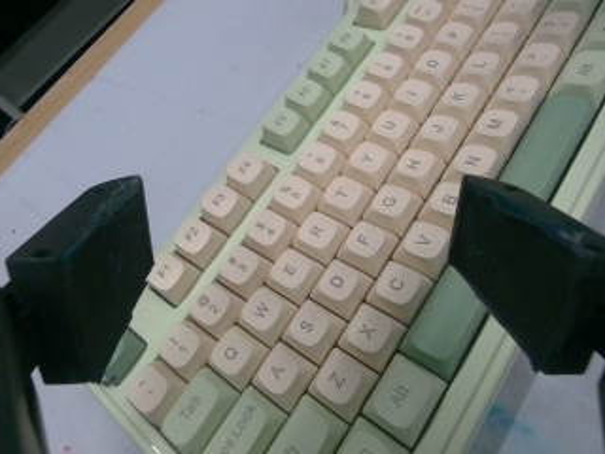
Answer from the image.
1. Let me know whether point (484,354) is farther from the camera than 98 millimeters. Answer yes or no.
Yes
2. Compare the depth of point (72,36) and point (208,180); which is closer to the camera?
Point (208,180)
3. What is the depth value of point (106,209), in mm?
Approximately 83 millimeters
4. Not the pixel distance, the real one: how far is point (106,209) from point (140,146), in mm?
Approximately 218 millimeters
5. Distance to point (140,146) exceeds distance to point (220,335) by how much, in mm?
Approximately 125 millimeters
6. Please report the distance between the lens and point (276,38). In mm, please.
Approximately 292 millimeters
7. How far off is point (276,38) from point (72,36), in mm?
Approximately 1492 millimeters
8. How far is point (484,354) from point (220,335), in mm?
Approximately 93 millimeters
